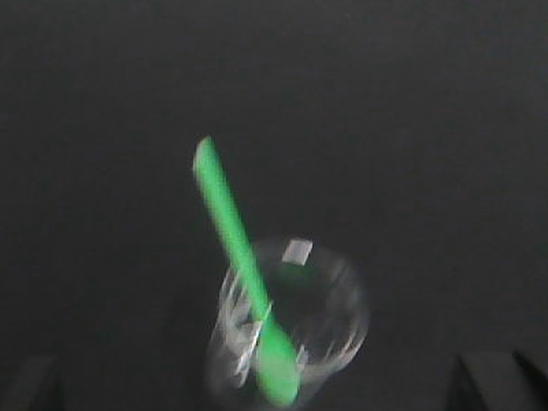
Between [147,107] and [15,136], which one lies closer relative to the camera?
[15,136]

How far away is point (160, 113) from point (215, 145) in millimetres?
34

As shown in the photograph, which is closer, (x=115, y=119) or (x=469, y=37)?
(x=115, y=119)

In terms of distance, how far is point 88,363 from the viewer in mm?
261

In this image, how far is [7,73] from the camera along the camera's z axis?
346 millimetres

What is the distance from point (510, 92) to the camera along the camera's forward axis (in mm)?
426

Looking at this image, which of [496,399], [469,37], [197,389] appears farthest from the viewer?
[469,37]

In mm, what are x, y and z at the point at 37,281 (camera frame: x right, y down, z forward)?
(-98, 32, 278)

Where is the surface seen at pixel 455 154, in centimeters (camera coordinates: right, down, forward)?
(10.1, -2.9, 38.0)

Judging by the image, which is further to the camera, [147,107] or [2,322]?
[147,107]

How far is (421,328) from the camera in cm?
30.3

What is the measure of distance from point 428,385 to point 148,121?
0.611 ft

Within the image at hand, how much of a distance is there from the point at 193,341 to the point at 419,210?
14.0 centimetres

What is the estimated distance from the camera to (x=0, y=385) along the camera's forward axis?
9.9cm

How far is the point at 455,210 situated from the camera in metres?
0.353

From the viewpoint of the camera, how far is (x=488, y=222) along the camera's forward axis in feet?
1.157

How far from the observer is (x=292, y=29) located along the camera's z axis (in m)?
0.419

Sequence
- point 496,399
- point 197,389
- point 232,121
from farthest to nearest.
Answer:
point 232,121
point 197,389
point 496,399

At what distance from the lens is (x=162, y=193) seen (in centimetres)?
31.9

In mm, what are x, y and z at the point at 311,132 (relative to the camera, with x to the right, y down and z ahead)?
(20, -40, 368)

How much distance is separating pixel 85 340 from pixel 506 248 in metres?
0.209

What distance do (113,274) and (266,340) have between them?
0.233 ft

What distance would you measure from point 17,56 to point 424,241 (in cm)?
23.0
